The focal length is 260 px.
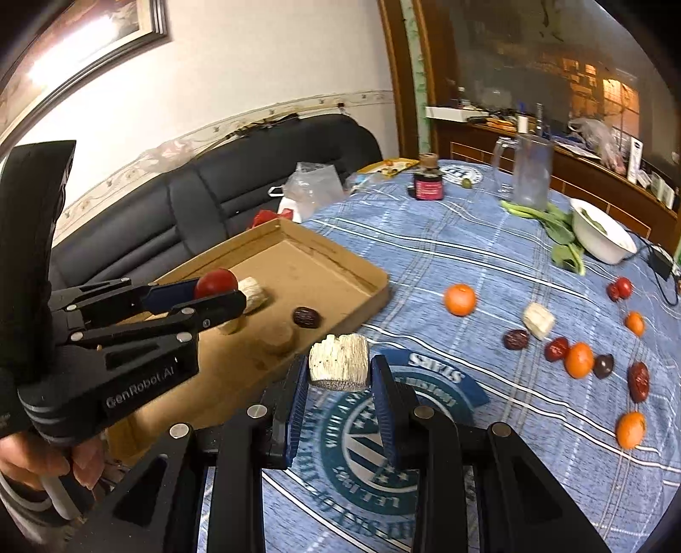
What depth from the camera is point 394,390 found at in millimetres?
87

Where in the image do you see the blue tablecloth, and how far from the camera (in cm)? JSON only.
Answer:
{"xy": [447, 238], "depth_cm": 30.4}

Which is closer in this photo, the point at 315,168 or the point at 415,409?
the point at 415,409

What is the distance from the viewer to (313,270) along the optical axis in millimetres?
321

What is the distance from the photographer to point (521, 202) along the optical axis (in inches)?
14.79

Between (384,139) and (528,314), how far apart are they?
5.269 feet

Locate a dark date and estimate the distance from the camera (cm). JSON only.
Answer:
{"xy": [305, 317], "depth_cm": 24.4}

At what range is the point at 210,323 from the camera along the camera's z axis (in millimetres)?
131

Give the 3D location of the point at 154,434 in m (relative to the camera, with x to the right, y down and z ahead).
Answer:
(-0.168, 0.130, 0.171)

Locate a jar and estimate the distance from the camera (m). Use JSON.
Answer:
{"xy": [429, 183], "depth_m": 0.414}

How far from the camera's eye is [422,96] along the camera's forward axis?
110.3cm

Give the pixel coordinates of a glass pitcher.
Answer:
(530, 174)

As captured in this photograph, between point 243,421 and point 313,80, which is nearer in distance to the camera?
point 243,421

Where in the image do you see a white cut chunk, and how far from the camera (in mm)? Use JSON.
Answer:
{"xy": [339, 361], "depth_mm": 109}

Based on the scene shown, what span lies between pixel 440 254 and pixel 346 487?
27.9 cm

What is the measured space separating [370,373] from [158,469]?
0.303ft

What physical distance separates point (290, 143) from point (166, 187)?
58.0 cm

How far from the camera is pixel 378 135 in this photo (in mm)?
1419

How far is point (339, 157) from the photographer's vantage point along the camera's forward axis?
1148 mm

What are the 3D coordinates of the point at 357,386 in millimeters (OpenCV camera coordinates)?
(9, 41, 111)

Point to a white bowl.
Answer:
(600, 236)

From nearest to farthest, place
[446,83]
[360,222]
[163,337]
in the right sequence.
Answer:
[163,337] → [360,222] → [446,83]

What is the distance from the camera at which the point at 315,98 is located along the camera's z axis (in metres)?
1.134
